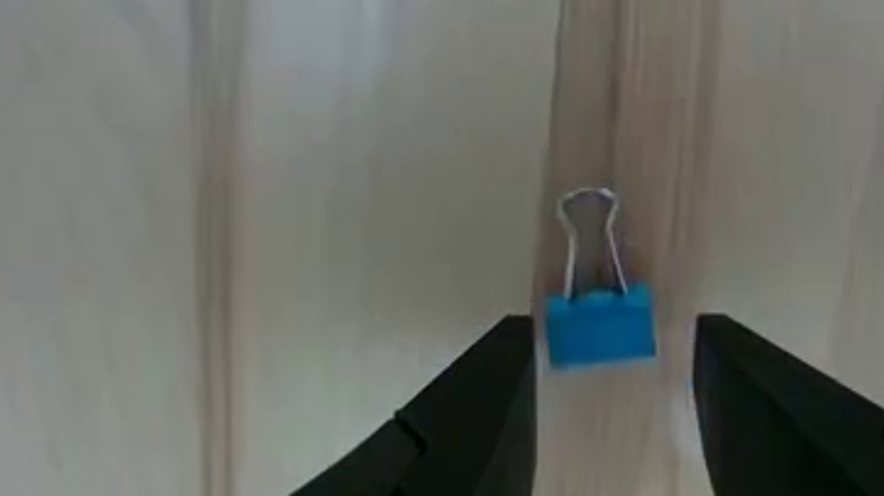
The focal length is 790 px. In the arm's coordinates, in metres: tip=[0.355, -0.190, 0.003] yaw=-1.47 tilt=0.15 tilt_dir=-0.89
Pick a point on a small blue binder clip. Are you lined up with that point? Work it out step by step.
Small blue binder clip: pixel (604, 318)
Going straight down, the gripper lands at: (603, 329)
Error right in the image ≈ 0.000 m
Error up in the image ≈ 0.001 m
Image right, in the arm's axes = (cos(yaw), sin(yaw)) = (cos(-1.47), sin(-1.47)) = (0.101, -0.995)
Image up, in the arm's axes = (-sin(yaw), cos(yaw)) = (0.995, 0.101)
Move = error right × image right + error up × image up = 0.000 × (0.101, -0.995) + 0.001 × (0.995, 0.101) = (0.001, 0.000) m
Goal = tip + move = (0.355, -0.190) + (0.001, 0.000) = (0.356, -0.190) m
Length of the move = √(0.001² + 0.000²) = 0.001 m
Lined up (within 0.02 m)? 0.001 < 0.02, so yes
